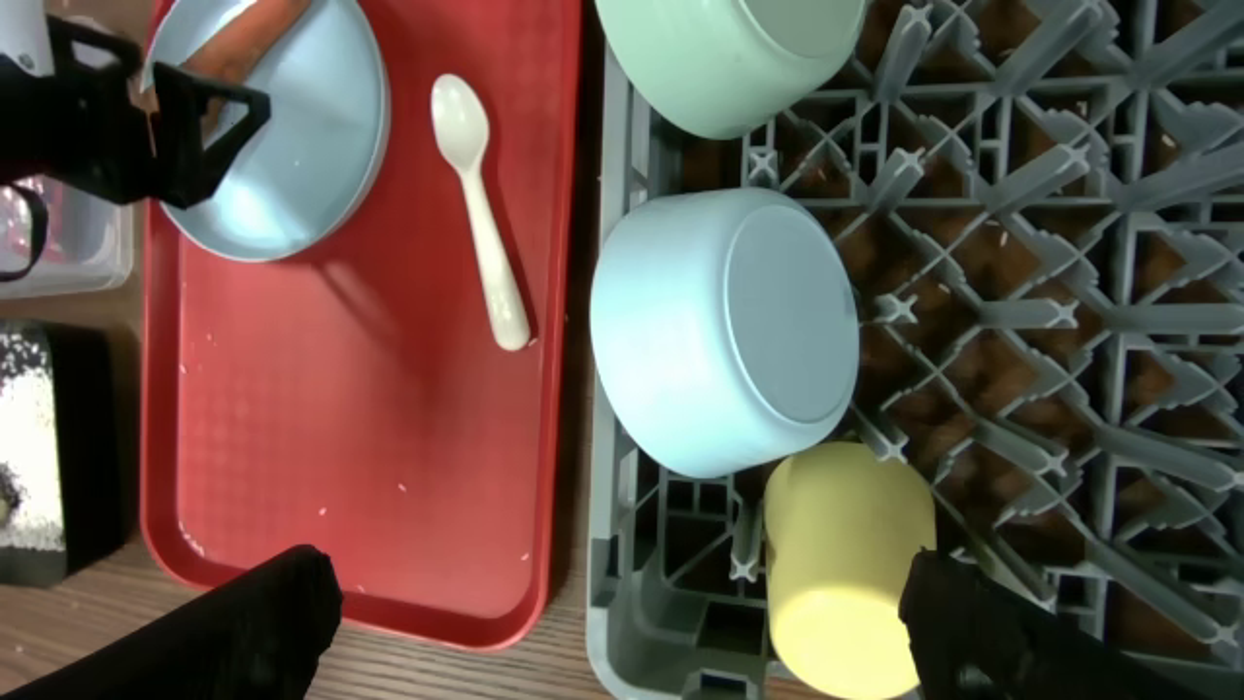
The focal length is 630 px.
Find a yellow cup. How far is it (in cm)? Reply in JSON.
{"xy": [846, 566], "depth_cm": 22.7}
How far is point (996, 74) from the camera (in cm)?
27.4
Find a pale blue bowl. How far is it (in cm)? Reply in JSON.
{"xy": [729, 331], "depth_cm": 20.2}
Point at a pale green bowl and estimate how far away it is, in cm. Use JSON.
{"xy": [729, 61], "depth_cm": 22.1}
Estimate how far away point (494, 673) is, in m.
0.383
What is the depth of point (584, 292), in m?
0.352
